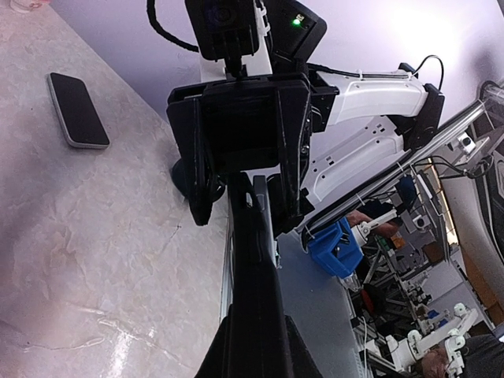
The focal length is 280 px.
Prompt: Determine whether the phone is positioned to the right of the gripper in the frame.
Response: nope

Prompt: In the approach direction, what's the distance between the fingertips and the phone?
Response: 10.6 inches

